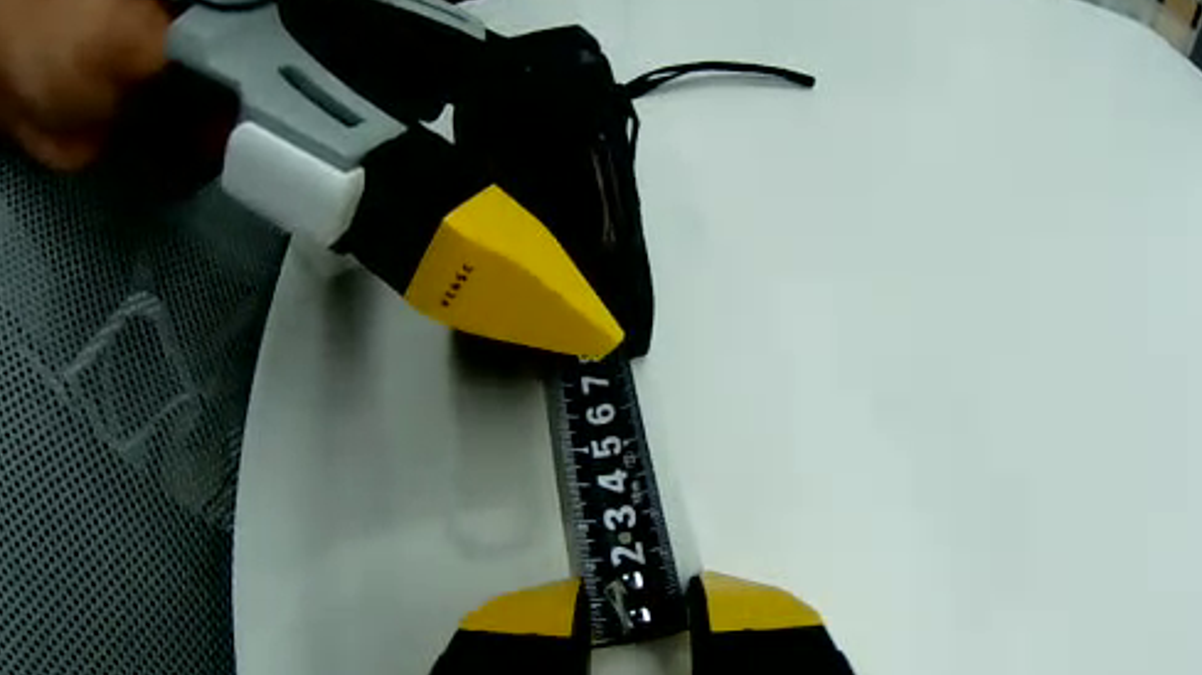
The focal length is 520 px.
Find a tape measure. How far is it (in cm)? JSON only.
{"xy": [617, 530], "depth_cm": 12.2}
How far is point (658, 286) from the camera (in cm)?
18.3
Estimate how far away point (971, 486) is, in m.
0.133
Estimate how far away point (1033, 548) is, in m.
0.118
